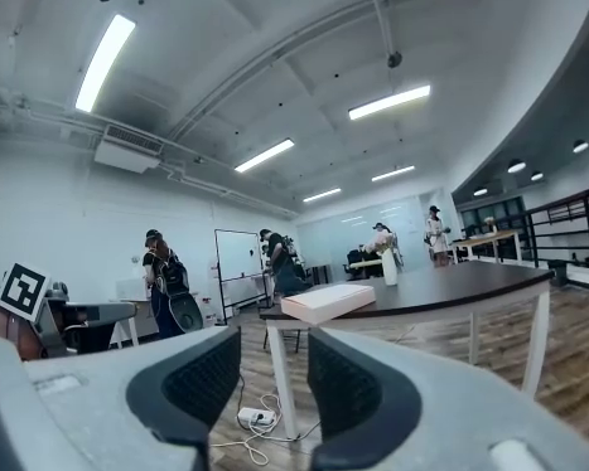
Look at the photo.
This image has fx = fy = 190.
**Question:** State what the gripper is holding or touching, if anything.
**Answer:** The gripper is open and isn't holding anything.

**Question:** Estimate how far the spot at pixel (252, 335) lies from the spot at pixel (213, 218) in the physical scene. I need it in m. Number only.
**Answer:** 2.90

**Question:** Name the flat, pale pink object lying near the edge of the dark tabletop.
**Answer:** It looks like a flat pale pink box.

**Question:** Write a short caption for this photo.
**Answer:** Gripper's wide-angle view of a busy workshop room

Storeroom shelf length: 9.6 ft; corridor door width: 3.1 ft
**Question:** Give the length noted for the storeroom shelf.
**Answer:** 9.6 ft

**Question:** does the spot seen at (328, 300) exceed 1 meter in distance from the camera
Answer yes or no.
**Answer:** no

**Question:** Compare the spot at pixel (203, 296) with the spot at pixel (260, 355): which one is closer to the camera?
**Answer:** spot at pixel (260, 355)

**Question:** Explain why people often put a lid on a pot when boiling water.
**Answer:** A lid traps heat and steam, so the water boils faster and uses less energy.

